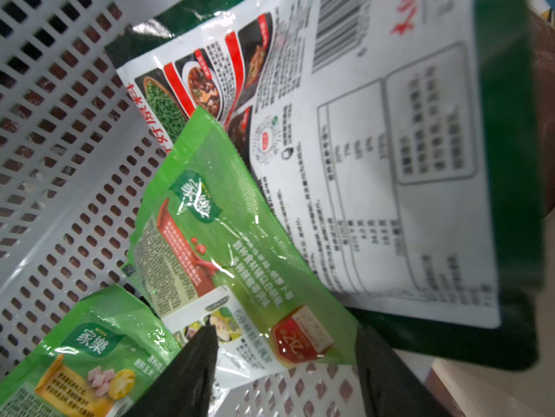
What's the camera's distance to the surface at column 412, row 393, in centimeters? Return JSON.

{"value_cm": 6.1}

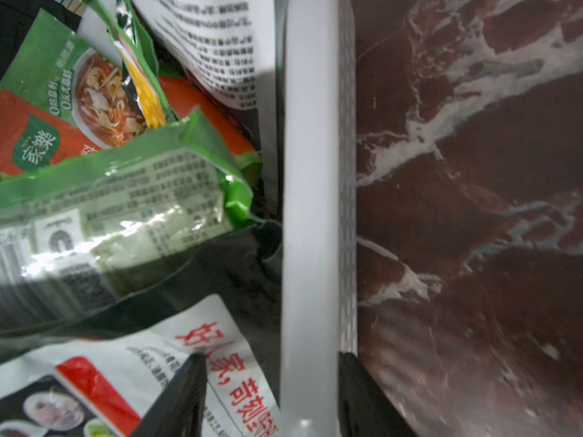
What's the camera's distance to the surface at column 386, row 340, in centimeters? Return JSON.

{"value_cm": 15.2}

